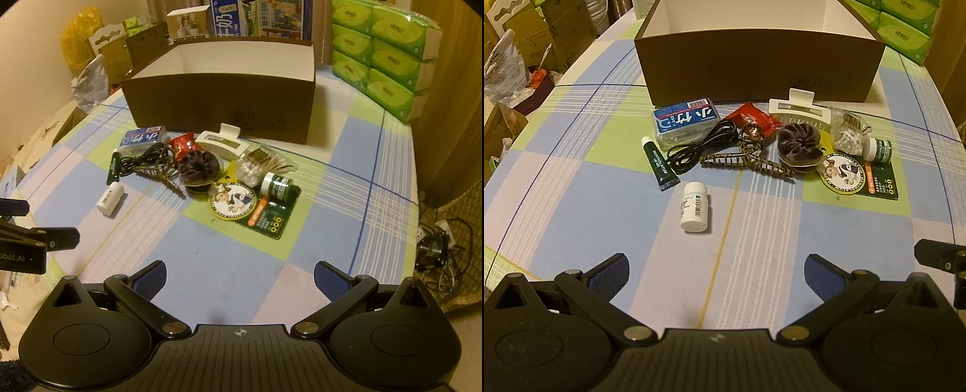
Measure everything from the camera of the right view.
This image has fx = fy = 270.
If you stretched a string from the red packet at (753, 117) straight to the green jar at (879, 149), how long would it be?
A. 0.08 m
B. 0.18 m
B.
what depth is the dark scrunchie at (798, 143) at
A. 0.61 m
B. 0.31 m
B.
Checking: how far is the green jar at (879, 149) from my camera right now?
A. 0.32 m
B. 0.68 m
C. 3.15 m
D. 1.46 m
A.
Which is farther out, the blue case at (686, 117) or the white bottle at (695, 212)?
A. the white bottle
B. the blue case
B.
is point (885, 276) nearer to camera compared to the brown open box at (758, 66)
A. No
B. Yes
B.
